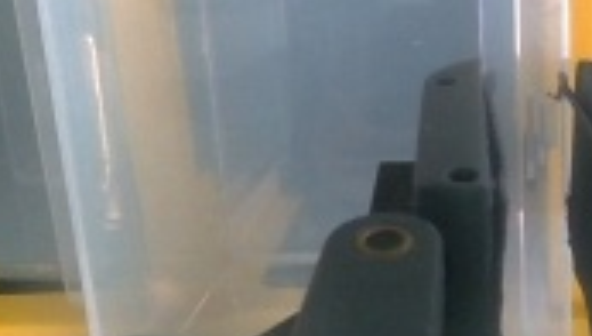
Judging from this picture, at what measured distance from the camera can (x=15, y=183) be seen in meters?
0.209

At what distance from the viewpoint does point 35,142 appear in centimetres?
20.3

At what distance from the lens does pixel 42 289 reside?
21.5cm

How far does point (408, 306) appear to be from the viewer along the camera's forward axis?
0.209 ft

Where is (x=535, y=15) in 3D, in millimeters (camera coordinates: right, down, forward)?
(30, -19, 88)

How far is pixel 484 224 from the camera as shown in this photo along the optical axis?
76 millimetres

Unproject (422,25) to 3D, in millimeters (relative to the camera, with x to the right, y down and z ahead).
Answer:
(27, -30, 157)

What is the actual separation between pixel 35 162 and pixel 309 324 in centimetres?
15.7

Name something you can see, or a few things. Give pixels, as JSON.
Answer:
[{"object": "clear drawer", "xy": [289, 12]}]

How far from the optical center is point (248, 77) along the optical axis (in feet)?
0.550

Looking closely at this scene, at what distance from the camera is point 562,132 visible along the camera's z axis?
0.091m

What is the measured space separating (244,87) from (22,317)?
84mm

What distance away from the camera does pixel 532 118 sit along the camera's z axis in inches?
3.60
